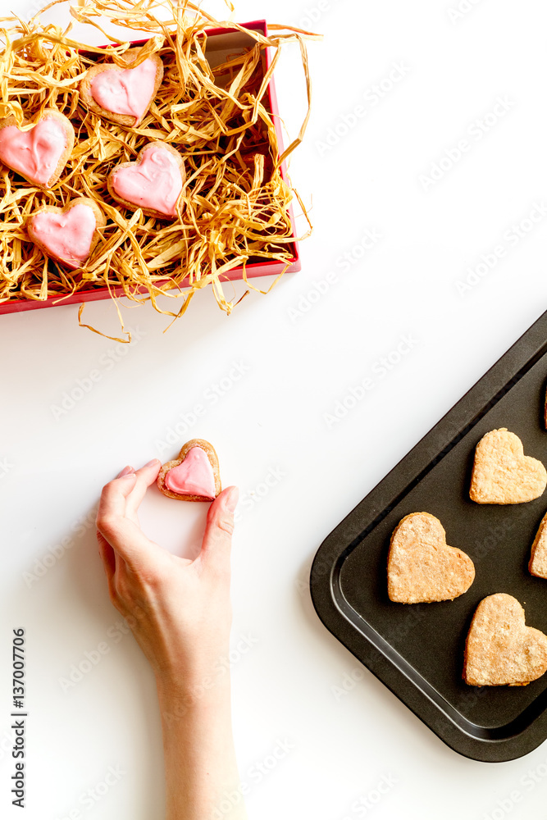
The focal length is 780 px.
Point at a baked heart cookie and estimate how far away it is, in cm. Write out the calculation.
Position in the image: (426, 562)
Endpoints: (400, 521), (448, 599)
Size in the image = √((448 - 400)² + (599 - 521)²) = 92 px
Physical size ≈ 6.2 cm
Distance = focal length × physical size / size in the image = 780 × 6.2 / 92 = 52.6 cm
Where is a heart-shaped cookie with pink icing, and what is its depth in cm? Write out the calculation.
Position in the image: (122, 88)
Endpoints: (85, 106), (162, 69)
Size in the image = √((162 - 85)² + (106 - 69)²) = 85 px
Physical size ≈ 4.9 cm
Distance = focal length × physical size / size in the image = 780 × 4.9 / 85 = 45.0 cm
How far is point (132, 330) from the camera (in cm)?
53.8
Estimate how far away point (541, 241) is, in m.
0.539
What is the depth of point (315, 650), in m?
0.541
